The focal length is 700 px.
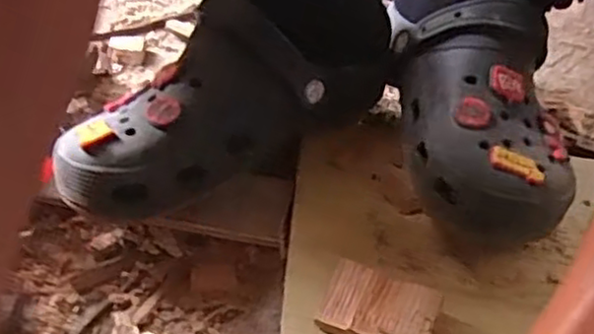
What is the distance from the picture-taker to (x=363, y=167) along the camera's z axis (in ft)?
1.555

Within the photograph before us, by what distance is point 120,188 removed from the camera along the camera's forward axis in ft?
1.280

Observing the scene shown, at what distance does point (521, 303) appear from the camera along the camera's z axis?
394mm

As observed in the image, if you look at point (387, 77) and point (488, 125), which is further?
point (387, 77)

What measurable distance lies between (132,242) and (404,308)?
7.03 inches

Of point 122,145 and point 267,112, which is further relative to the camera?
point 267,112

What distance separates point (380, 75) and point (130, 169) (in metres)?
0.200

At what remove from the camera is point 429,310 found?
0.377 m

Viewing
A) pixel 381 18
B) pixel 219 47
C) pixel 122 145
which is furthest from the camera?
pixel 381 18

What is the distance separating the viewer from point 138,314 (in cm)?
41.1

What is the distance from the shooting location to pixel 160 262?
431 millimetres

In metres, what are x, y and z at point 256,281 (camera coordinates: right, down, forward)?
(-0.025, 0.070, 0.424)

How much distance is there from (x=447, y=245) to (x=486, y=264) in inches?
1.00

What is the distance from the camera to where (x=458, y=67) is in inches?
17.22

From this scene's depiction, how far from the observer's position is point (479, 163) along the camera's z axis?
0.392 m

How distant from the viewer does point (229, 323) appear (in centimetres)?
40.9

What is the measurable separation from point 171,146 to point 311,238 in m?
0.100

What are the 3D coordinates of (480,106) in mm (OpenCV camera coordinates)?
(110, -36, 418)

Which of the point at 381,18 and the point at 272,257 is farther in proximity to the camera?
the point at 381,18

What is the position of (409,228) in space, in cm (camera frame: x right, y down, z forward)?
(7.1, 3.8, 43.6)

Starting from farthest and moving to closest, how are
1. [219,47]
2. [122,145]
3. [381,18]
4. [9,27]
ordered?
[381,18] > [219,47] > [122,145] > [9,27]

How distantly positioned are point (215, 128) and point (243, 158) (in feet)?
0.084

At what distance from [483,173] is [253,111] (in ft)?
0.464
